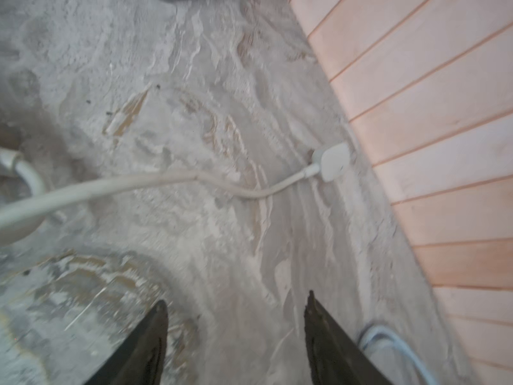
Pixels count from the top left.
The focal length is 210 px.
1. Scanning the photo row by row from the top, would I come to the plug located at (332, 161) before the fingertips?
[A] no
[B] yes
B
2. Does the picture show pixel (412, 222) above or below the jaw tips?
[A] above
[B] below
A
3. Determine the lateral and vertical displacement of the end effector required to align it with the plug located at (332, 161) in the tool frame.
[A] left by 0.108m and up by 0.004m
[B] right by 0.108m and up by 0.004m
B
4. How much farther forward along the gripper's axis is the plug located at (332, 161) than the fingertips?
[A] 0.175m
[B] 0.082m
A
